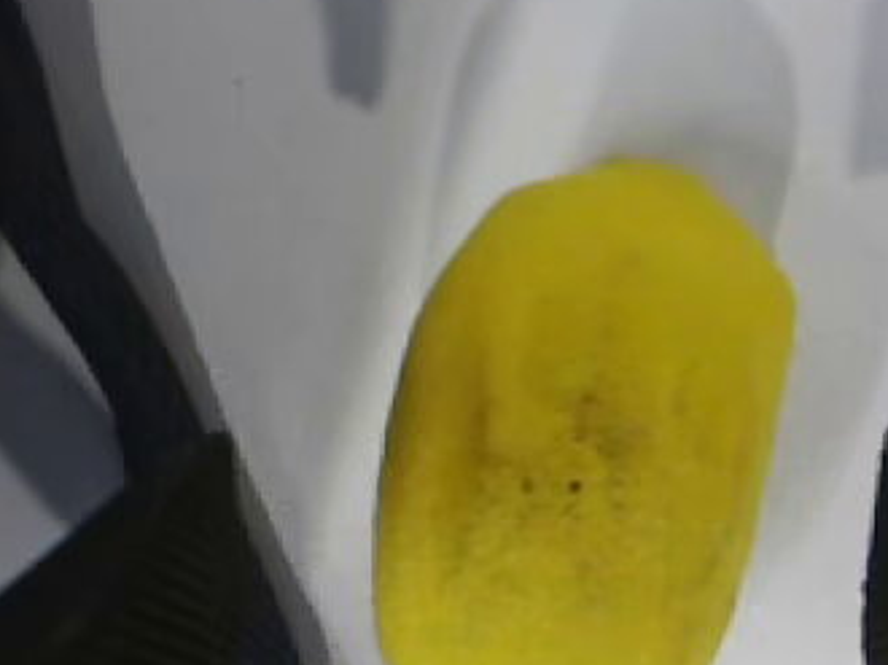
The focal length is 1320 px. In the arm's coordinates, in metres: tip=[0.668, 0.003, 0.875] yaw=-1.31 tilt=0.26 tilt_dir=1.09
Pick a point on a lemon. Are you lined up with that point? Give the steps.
Lemon: at (582, 437)
Going straight down, the gripper lands at: (565, 485)
Error right in the picture ≈ 0.001 m
Error up in the picture ≈ 0.005 m
Picture right, in the arm's axes = (cos(yaw), sin(yaw)) = (cos(-1.31), sin(-1.31)) = (0.258, -0.966)
Picture up, in the arm's axes = (-sin(yaw), cos(yaw)) = (0.966, 0.258)
Move = error right * picture right + error up * picture up = 0.001 * (0.258, -0.966) + 0.005 * (0.966, 0.258) = (0.005, 0.000) m
Target = tip + move = (0.668, 0.003) + (0.005, 0.000) = (0.673, 0.003) m
Distance to move = sqrt(0.005^2 + 0.000^2) = 0.005 m
Lined up (within 0.02 m)? 0.005 < 0.02, so yes
